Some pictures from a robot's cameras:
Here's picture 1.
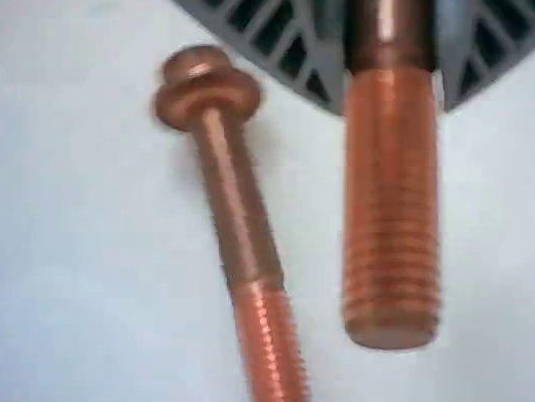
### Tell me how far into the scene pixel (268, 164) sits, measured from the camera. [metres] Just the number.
0.193

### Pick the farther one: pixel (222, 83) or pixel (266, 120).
pixel (266, 120)

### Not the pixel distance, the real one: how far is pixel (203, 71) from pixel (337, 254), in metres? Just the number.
0.100

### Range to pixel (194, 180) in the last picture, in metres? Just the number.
0.195

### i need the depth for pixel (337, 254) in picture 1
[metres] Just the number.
0.206

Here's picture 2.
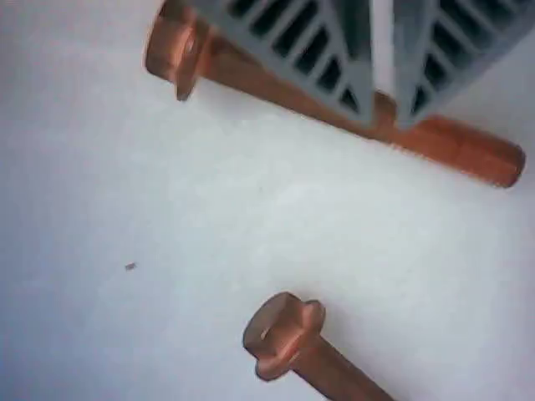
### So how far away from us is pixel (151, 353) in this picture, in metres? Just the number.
0.165

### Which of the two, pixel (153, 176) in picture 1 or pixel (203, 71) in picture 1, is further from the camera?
pixel (153, 176) in picture 1

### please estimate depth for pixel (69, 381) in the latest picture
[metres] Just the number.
0.161

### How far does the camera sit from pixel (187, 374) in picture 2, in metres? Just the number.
0.161

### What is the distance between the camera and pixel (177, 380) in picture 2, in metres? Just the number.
0.160

